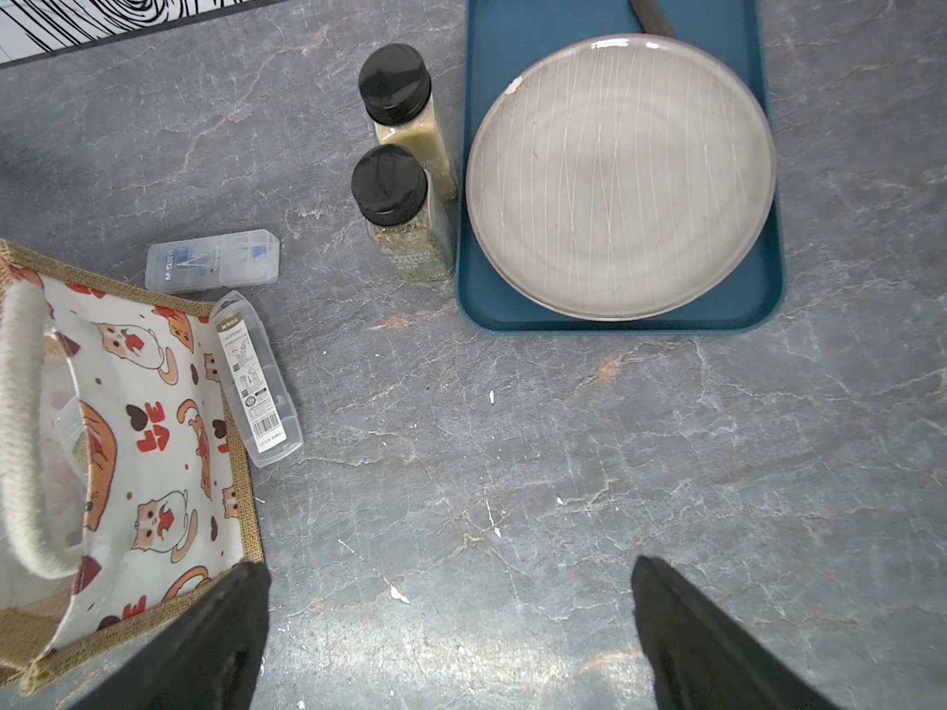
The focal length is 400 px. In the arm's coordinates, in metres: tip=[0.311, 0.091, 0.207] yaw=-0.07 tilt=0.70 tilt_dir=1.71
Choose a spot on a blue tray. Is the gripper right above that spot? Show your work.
Blue tray: at (516, 31)
Spot straight below the gripper: (501, 494)
Gap right in the picture ≈ 0.021 m
Gap up in the picture ≈ 0.353 m
Picture right, in the arm's axes = (cos(yaw), sin(yaw)) = (cos(-0.07), sin(-0.07)) = (0.998, -0.070)
Picture up, in the arm's axes = (-sin(yaw), cos(yaw)) = (0.070, 0.998)
Move = gap right × picture right + gap up × picture up = 0.021 × (0.998, -0.070) + 0.353 × (0.070, 0.998) = (0.046, 0.351) m
Target = tip + move = (0.311, 0.091) + (0.046, 0.351) = (0.357, 0.442) m
Distance to move = √(0.046² + 0.351²) = 0.354 m
Lined up (within 0.02 m)? 0.354 ≥ 0.02, so no
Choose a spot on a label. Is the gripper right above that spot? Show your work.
Label: at (244, 363)
Spot straight below the gripper: (501, 494)
Gap right in the picture ≈ -0.209 m
Gap up in the picture ≈ 0.093 m
Picture right, in the arm's axes = (cos(yaw), sin(yaw)) = (cos(-0.07), sin(-0.07)) = (0.998, -0.070)
Picture up, in the arm's axes = (-sin(yaw), cos(yaw)) = (0.070, 0.998)
Move = gap right × picture right + gap up × picture up = -0.209 × (0.998, -0.070) + 0.093 × (0.070, 0.998) = (-0.202, 0.107) m
Target = tip + move = (0.311, 0.091) + (-0.202, 0.107) = (0.109, 0.198) m
Distance to move = √((-0.202)² + 0.107²) = 0.229 m
Lined up (within 0.02 m)? 0.229 ≥ 0.02, so no
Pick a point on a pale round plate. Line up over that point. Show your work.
Pale round plate: at (622, 166)
Spot straight below the gripper: (501, 494)
Gap right in the picture ≈ 0.096 m
Gap up in the picture ≈ 0.221 m
Picture right, in the arm's axes = (cos(yaw), sin(yaw)) = (cos(-0.07), sin(-0.07)) = (0.998, -0.070)
Picture up, in the arm's axes = (-sin(yaw), cos(yaw)) = (0.070, 0.998)
Move = gap right × picture right + gap up × picture up = 0.096 × (0.998, -0.070) + 0.221 × (0.070, 0.998) = (0.111, 0.214) m
Target = tip + move = (0.311, 0.091) + (0.111, 0.214) = (0.422, 0.305) m
Distance to move = √(0.111² + 0.214²) = 0.241 m
Lined up before the move (within 0.02 m)? 0.241 ≥ 0.02, so no
